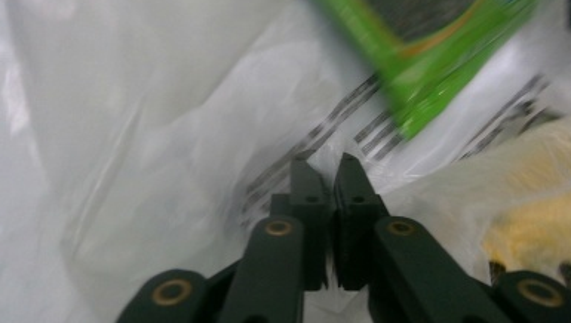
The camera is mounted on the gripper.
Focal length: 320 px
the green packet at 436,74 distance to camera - 126 mm.
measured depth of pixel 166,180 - 99 mm.
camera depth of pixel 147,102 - 101 mm.
